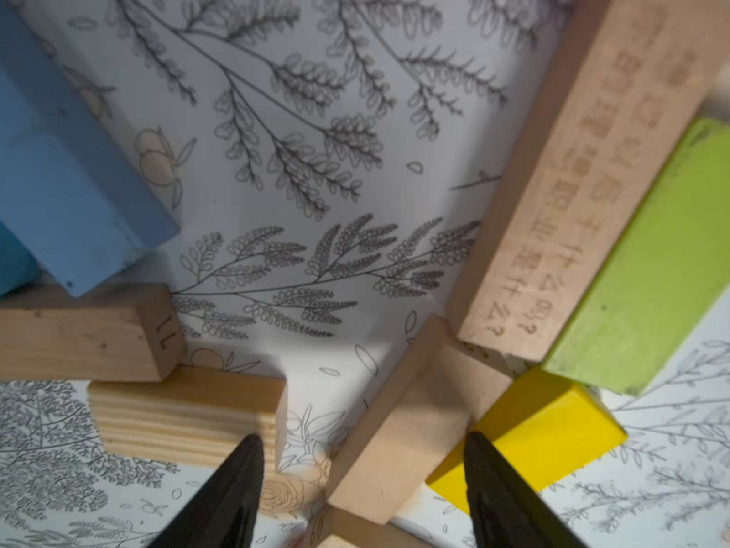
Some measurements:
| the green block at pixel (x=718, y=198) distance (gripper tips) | 10.3 cm |
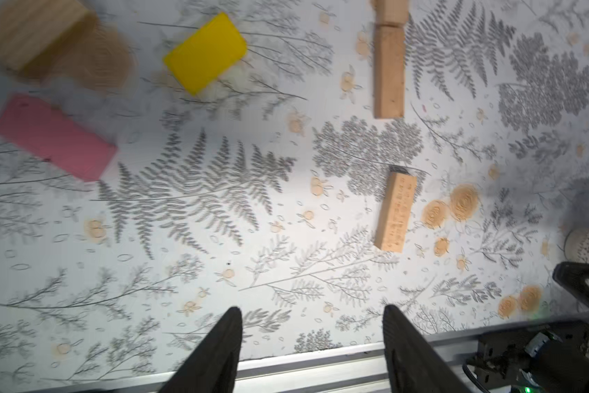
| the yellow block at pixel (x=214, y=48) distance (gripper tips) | 18.3 cm |
